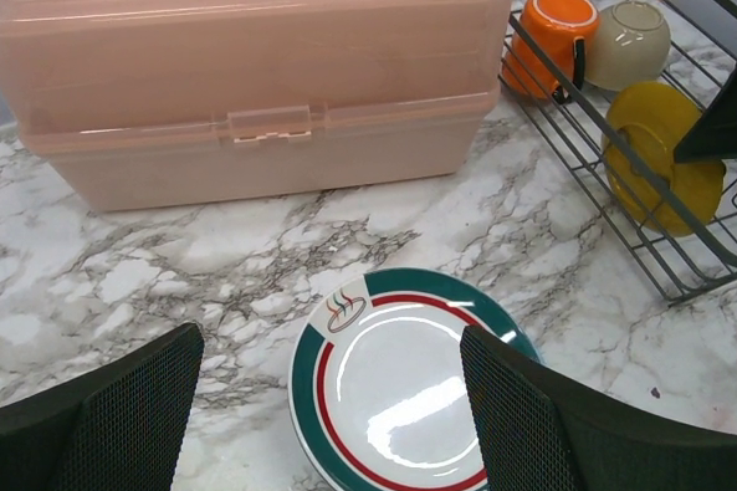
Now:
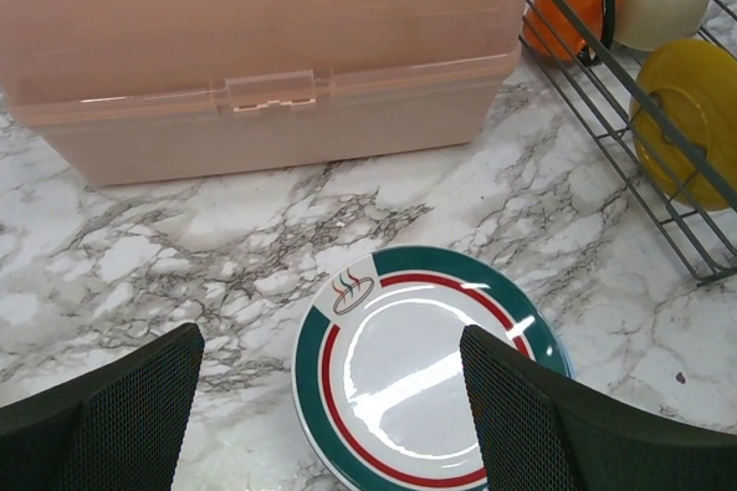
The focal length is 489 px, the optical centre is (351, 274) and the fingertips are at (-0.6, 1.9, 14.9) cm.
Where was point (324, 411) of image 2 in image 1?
[319, 424]
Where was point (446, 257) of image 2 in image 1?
[434, 278]
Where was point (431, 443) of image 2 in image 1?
[423, 452]
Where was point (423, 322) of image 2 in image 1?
[412, 339]
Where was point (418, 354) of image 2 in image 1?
[407, 370]
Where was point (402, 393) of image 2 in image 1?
[394, 406]
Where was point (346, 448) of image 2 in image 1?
[340, 459]
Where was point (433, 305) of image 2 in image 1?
[421, 322]
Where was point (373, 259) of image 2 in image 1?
[365, 280]
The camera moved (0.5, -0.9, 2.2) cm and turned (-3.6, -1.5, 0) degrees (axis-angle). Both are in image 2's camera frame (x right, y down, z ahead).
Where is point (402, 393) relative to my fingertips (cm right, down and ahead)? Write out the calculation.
In image 1: (394, 406)
Lens distortion: small
With the camera's turn undone = (394, 406) rotated by (3.6, 1.5, 0) degrees = (406, 374)
Shift in y = 374 - 393 = -19 px
Pixels from centre = 374 - 274 = 100 px
Depth = (focal length · move down - pixels from centre · move ahead) / shift = (489 · (-0.9) - 100 · 2.2) / (-19) = (-440.1 - 220) / (-19) = -660.1 / (-19) = 34.7 cm
Right of the camera = (x - centre x) · depth / focal length = (402 - 351) · 34.7 / 489 = 3.6 cm
Down from the camera = (y - centre y) · depth / focal length = (393 - 274) · 34.7 / 489 = 8.4 cm
From the fingertips = (right, down, depth) - fingertips = (3.6, 8.4, 34.7) - (-0.6, 1.9, 14.9) = (4.2, 6.5, 19.8) cm
Between the fingers? no
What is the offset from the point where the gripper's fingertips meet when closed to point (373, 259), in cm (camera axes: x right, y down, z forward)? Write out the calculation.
In image 1: (365, 280)
Lens distortion: small
With the camera's turn undone = (365, 280) rotated by (3.6, 1.5, 0) degrees = (378, 249)
Shift in y = 249 - 259 = -10 px
Pixels from centre = 249 - 274 = -25 px
Depth = (focal length · move down - pixels from centre · move ahead) / shift = (489 · (-0.9) - (-25) · 2.2) / (-10) = (-440.1 - (-55)) / (-10) = -385.1 / (-10) = 38.5 cm
Right of the camera = (x - centre x) · depth / focal length = (373 - 351) · 38.5 / 489 = 1.7 cm
Down from the camera = (y - centre y) · depth / focal length = (259 - 274) · 38.5 / 489 = -1.2 cm
From the fingertips = (right, down, depth) - fingertips = (1.7, -1.2, 38.5) - (-0.6, 1.9, 14.9) = (2.3, -3.1, 23.6) cm
Between the fingers? no
